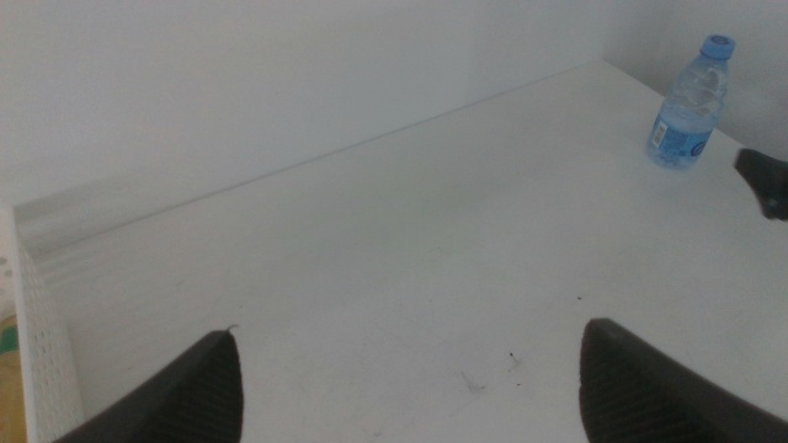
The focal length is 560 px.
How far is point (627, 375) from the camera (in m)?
0.098
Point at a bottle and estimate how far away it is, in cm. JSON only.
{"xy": [690, 105], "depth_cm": 63.5}
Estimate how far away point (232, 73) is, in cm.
58.7
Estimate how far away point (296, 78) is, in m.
0.630
